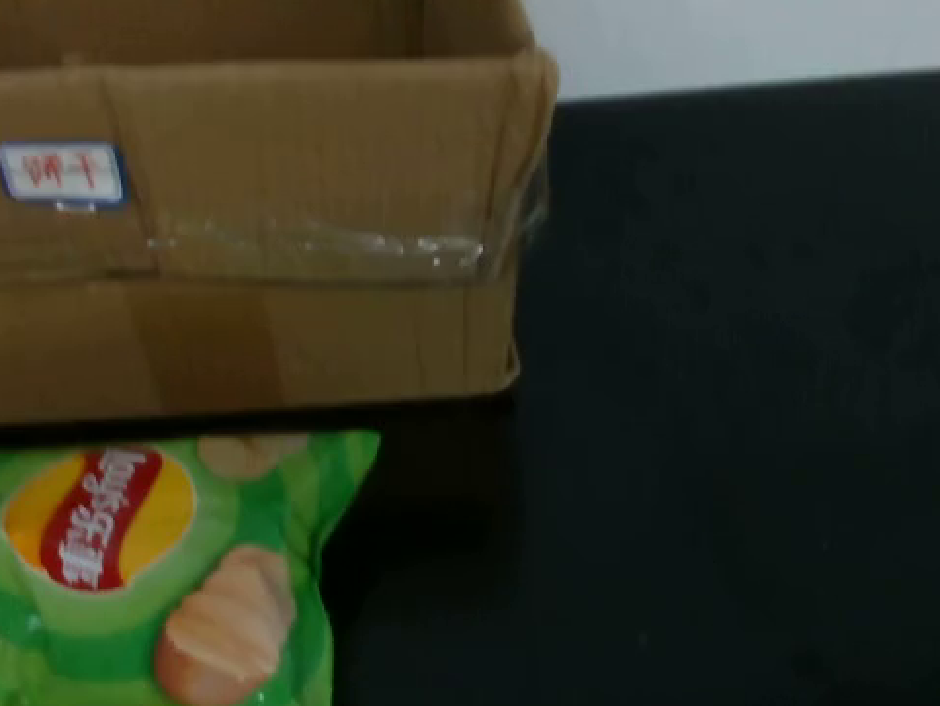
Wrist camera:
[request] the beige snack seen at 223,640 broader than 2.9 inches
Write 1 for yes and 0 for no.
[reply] 0
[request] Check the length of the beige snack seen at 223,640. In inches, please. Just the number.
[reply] 2
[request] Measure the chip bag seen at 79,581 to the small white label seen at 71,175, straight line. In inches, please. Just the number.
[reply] 5
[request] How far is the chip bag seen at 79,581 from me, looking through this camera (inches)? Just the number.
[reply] 16
